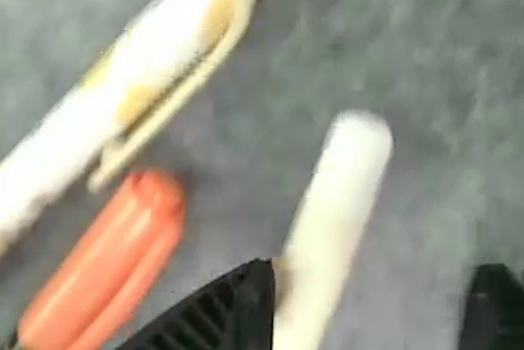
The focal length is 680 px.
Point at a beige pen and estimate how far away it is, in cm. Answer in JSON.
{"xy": [173, 45], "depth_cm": 11.8}
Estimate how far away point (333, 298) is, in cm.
13.7
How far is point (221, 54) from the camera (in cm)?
12.0
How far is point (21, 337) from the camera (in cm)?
13.8
